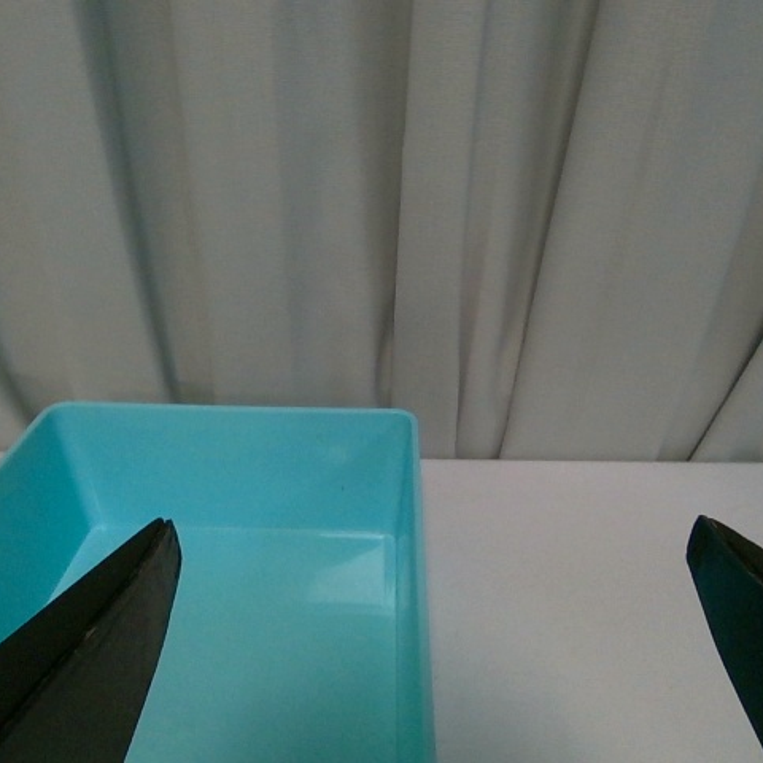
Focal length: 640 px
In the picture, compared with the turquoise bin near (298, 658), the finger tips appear higher.
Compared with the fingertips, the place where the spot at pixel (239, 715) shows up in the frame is lower.
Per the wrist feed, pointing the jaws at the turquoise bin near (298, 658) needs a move down.
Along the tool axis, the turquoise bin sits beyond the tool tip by 6.5 inches.
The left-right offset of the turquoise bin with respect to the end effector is 1.9 inches left.
